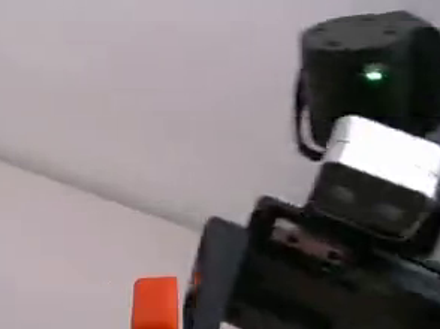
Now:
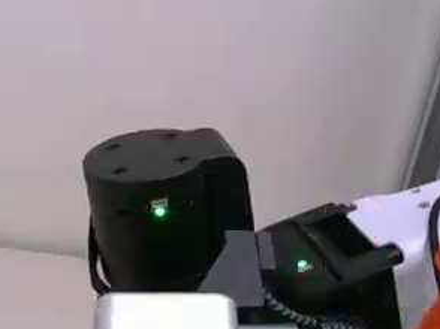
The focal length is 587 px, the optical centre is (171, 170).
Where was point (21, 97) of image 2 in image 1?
[56, 18]
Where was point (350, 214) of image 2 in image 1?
moved
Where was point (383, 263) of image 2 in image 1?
moved
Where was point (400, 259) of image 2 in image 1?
moved
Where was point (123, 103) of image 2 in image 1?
[152, 46]
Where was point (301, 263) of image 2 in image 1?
moved
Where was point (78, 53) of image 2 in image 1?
out of view
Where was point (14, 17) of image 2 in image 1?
out of view
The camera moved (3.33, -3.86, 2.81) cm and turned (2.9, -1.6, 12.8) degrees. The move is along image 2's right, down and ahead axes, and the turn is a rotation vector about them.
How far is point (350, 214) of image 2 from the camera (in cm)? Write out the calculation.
Match in image 1: it moved, so can't triangulate
Depth by eye ≈ 32.0 cm
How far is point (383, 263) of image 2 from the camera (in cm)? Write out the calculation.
Match in image 1: it moved, so can't triangulate
Depth by eye ≈ 28.3 cm
